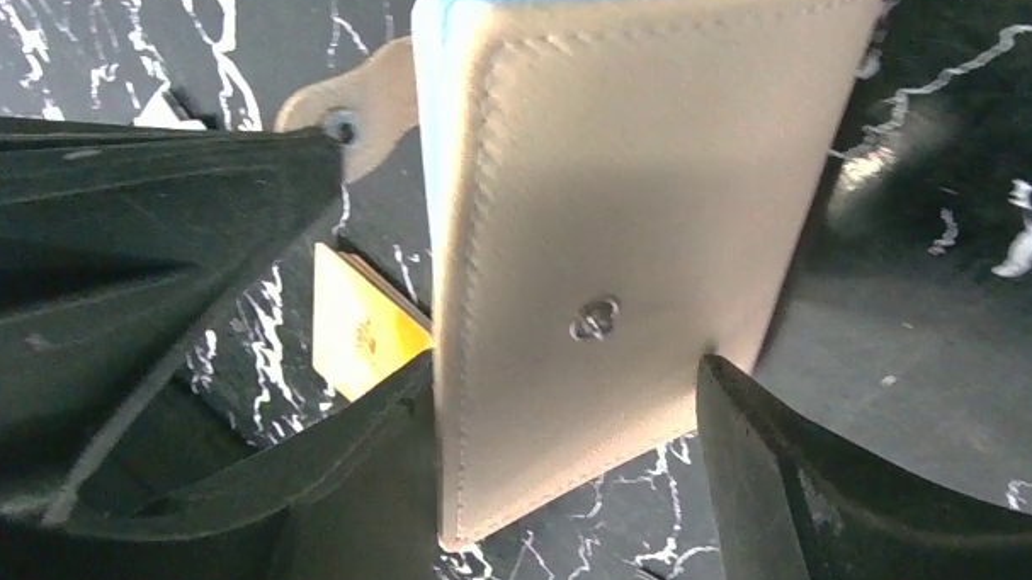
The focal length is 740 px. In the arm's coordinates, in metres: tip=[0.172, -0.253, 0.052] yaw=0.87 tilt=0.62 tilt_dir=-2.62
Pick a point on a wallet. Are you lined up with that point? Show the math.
Wallet: pixel (643, 31)
Where the gripper would land if it went straight down: (571, 368)
Error right in the picture ~ 0.016 m
Error up in the picture ~ 0.075 m
Picture right, in the arm's axes = (cos(yaw), sin(yaw)) = (cos(0.87), sin(0.87)) = (0.645, 0.764)
Picture up, in the arm's axes = (-sin(yaw), cos(yaw)) = (-0.764, 0.645)
Move = error right * picture right + error up * picture up = 0.016 * (0.645, 0.764) + 0.075 * (-0.764, 0.645) = (-0.047, 0.061) m
New position = tip + move = (0.172, -0.253) + (-0.047, 0.061) = (0.125, -0.192) m
Distance to move = sqrt((-0.047)**2 + 0.061**2) = 0.077 m
Lined up (within 0.02 m)? 0.077 >= 0.02, so no
